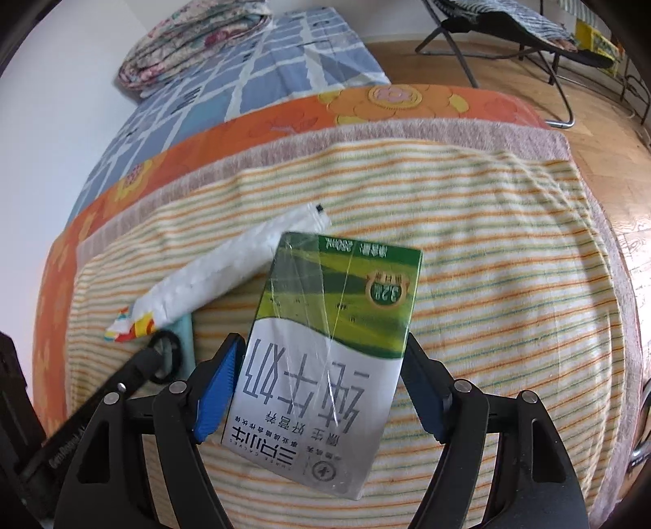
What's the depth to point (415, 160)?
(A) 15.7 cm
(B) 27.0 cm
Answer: (A) 15.7 cm
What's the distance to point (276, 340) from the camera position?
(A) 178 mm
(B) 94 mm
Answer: (B) 94 mm
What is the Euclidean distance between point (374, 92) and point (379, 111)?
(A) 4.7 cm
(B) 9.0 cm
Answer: (A) 4.7 cm
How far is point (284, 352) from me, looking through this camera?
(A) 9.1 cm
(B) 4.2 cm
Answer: (A) 9.1 cm
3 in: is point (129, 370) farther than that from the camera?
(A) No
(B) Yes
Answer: (B) Yes
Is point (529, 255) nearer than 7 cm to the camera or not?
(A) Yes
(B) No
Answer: (B) No
